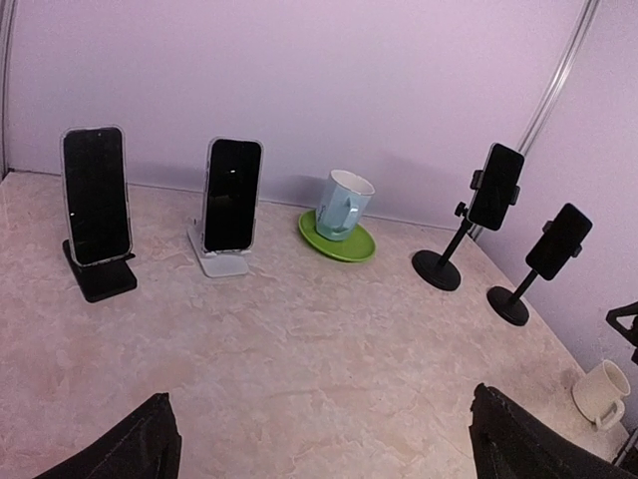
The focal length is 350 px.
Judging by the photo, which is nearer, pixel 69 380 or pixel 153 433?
pixel 153 433

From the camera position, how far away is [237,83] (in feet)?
1.793

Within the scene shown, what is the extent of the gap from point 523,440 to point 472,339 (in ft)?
1.802

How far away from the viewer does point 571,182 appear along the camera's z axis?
73.6cm

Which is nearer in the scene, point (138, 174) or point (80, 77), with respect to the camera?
point (80, 77)

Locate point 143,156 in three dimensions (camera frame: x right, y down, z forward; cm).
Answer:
(-31.7, -15.0, 56.6)

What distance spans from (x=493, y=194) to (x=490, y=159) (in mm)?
60

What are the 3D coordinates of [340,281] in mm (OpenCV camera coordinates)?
(32, 66, 557)

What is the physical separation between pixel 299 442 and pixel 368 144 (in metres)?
0.578

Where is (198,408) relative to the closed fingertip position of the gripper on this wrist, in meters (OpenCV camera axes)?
(-0.119, 0.112, 0.207)

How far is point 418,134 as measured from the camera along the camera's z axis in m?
0.733

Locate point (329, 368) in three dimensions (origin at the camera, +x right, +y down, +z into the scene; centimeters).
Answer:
(1.1, 15.4, 40.5)

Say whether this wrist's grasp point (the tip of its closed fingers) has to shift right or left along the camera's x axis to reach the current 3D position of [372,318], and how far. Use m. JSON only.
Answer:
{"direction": "right", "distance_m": 0.076}

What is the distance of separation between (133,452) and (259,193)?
65.3 cm

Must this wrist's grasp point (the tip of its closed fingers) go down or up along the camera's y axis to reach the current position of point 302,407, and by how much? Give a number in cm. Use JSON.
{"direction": "down", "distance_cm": 12.8}

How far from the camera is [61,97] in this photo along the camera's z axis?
443 millimetres

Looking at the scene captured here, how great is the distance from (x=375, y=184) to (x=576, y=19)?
758 mm

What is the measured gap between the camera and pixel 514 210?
895mm

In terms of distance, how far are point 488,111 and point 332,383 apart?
72.4 cm

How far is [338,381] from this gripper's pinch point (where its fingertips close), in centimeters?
32.1

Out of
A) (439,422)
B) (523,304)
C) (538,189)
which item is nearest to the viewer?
(439,422)

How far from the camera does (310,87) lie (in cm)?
59.5

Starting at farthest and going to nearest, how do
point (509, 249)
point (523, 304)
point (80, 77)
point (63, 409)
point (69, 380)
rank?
point (509, 249) > point (523, 304) > point (80, 77) > point (69, 380) > point (63, 409)

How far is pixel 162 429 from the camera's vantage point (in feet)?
0.278

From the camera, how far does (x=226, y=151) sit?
41.8cm

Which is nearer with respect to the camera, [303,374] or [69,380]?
[69,380]

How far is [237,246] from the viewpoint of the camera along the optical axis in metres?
0.470
